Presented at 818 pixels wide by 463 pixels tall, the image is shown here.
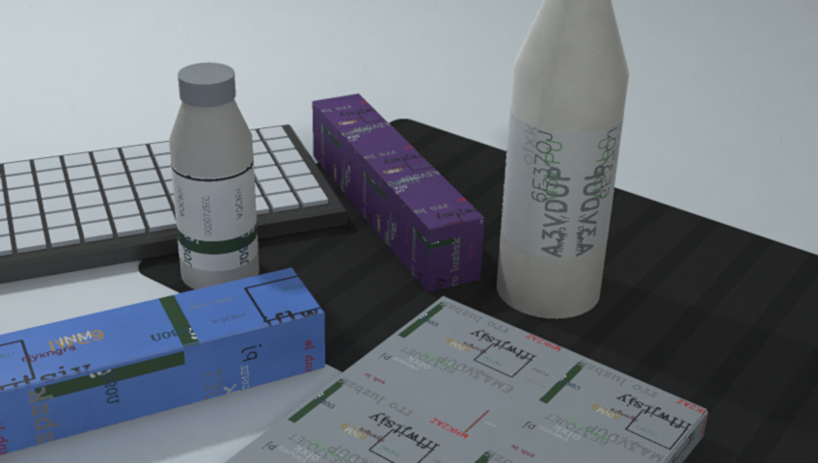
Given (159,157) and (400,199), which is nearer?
(400,199)

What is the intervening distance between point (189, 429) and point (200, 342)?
0.043m

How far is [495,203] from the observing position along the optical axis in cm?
75.4

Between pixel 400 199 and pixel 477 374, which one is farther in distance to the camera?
pixel 400 199

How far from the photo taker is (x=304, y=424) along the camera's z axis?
21.00 inches

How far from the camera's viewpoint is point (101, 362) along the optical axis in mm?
538

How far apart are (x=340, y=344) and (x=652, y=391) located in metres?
0.167

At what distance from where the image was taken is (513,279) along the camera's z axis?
0.641 m

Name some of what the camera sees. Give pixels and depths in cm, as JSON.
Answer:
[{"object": "box", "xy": [398, 193], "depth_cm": 67.2}]

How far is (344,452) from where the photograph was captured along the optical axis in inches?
20.38

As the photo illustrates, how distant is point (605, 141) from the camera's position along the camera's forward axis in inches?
23.27

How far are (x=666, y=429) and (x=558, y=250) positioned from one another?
0.123m

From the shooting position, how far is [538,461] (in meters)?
0.516

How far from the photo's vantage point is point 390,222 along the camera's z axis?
0.692 m

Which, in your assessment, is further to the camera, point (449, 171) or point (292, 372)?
point (449, 171)

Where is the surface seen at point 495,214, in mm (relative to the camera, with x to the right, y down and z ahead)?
(56, -11, 740)

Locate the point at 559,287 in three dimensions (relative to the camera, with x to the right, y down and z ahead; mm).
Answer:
(83, 31, 631)

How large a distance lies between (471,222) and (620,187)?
0.172m
